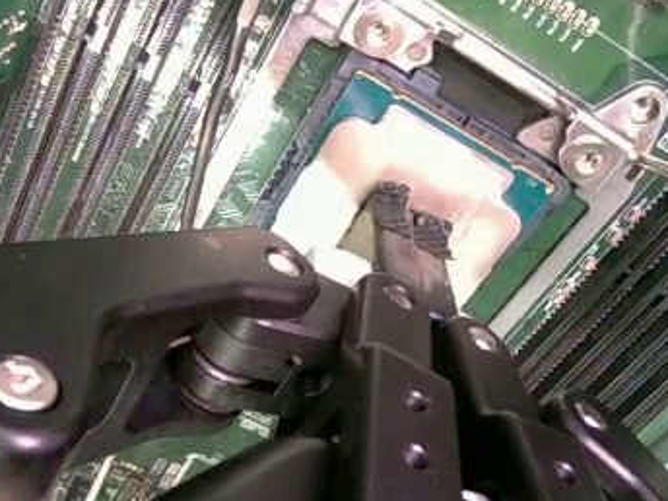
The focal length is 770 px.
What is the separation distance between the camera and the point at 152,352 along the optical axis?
0.326 feet

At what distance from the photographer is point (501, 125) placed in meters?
0.15

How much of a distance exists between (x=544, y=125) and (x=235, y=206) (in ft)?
0.21

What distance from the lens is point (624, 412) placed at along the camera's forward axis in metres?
0.18

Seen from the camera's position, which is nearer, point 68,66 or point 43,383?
point 43,383

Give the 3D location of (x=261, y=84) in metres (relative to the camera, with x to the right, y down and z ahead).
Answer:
(-0.014, -0.031, 0.147)

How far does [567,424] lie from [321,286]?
0.04 meters

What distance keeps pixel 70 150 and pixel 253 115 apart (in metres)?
0.04

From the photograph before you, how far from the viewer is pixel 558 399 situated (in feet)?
0.39

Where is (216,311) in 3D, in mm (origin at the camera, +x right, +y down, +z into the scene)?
(-15, 8, 101)

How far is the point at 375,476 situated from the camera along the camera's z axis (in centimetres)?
7.4

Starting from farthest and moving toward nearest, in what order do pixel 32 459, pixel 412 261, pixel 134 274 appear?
1. pixel 412 261
2. pixel 134 274
3. pixel 32 459

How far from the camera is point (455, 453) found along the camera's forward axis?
85mm

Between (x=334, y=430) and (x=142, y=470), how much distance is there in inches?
4.97

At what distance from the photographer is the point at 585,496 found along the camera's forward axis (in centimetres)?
8.9

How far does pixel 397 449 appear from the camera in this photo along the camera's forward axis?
0.08 meters

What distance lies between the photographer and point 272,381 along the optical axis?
0.368 feet

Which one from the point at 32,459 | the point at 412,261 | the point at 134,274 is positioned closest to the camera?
the point at 32,459

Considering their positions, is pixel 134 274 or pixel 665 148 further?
pixel 665 148

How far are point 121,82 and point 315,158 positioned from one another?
1.54 inches

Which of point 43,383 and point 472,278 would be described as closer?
point 43,383

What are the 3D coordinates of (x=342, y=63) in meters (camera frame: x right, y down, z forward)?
(0.002, -0.034, 0.143)

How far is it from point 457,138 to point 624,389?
3.04 inches
